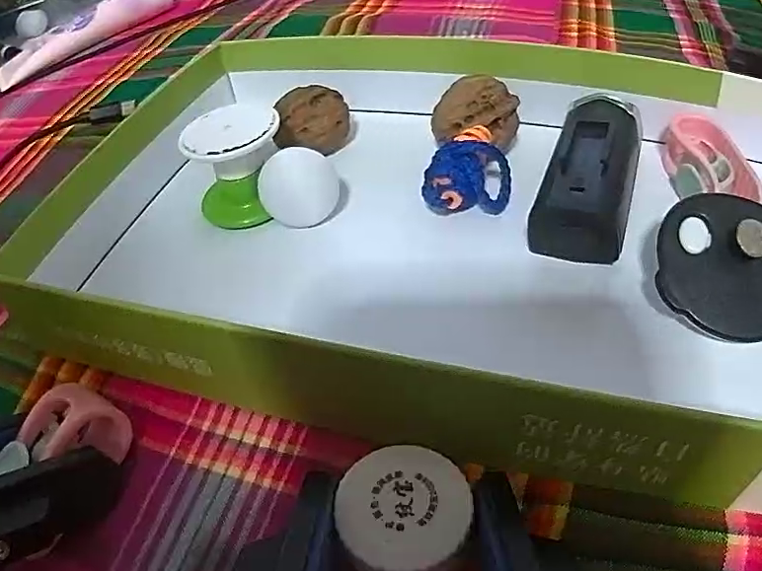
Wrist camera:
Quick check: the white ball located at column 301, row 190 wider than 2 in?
no
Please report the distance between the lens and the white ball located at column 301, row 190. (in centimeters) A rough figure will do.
Somewhere near 18 cm.
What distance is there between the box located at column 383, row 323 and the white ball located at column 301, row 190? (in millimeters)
I get 51 mm.
